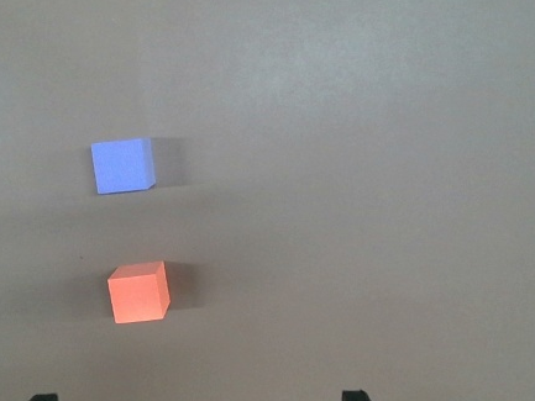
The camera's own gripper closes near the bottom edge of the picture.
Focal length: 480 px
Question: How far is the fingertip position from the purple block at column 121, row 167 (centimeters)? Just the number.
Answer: 43.1

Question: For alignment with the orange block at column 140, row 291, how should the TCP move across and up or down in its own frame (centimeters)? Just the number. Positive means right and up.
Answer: [-10.0, -7.1]

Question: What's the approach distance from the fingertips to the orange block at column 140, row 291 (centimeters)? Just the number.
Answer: 42.6

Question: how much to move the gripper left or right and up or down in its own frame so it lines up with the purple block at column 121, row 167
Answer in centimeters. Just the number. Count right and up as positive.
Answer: [-11.5, 8.3]

